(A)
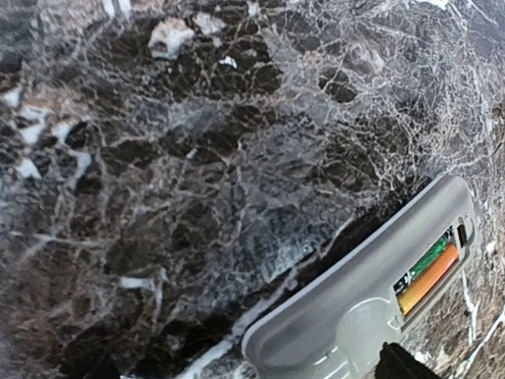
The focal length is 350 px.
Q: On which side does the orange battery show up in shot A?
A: right
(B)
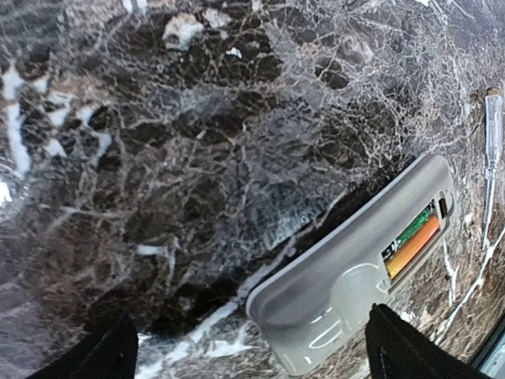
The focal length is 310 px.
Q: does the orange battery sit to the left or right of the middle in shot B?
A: right
